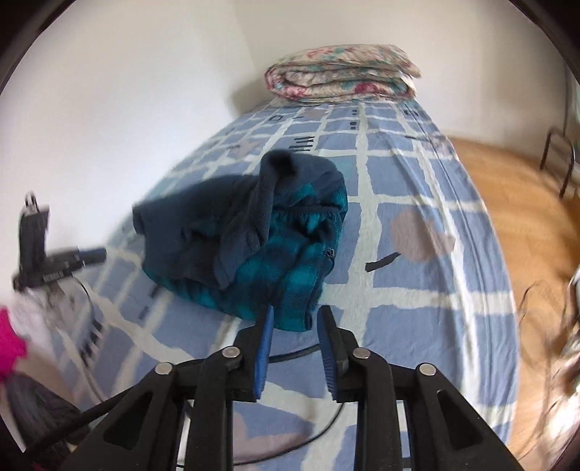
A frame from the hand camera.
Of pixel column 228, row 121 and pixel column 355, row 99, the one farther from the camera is pixel column 228, row 121.
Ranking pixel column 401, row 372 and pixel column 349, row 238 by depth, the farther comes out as pixel column 349, row 238.
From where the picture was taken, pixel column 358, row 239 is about 32.5 centimetres away.
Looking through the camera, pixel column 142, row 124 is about 61.9 centimetres away.
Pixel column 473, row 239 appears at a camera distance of 26.5 centimetres.
